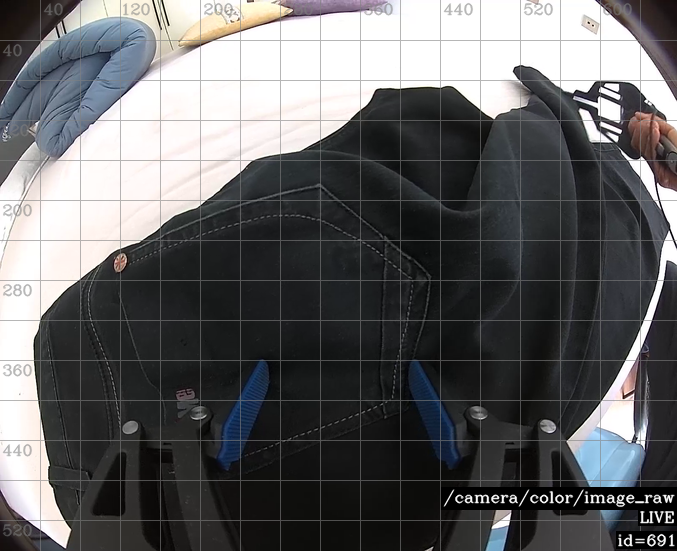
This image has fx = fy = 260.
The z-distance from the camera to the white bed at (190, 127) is 8.6 inches.
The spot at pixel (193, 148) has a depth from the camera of 7.9 inches.
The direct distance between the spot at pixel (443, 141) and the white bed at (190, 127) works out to 10.5 inches.
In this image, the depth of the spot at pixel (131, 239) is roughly 6.5 inches.
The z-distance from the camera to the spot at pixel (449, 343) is 4.5 inches.
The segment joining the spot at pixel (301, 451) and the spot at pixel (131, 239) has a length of 8.1 inches.
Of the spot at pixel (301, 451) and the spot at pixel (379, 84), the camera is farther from the spot at pixel (379, 84).
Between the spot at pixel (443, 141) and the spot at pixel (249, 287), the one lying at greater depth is the spot at pixel (443, 141).
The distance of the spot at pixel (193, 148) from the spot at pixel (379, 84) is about 8.6 inches.
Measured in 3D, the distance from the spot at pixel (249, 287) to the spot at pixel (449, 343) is 3.9 inches.
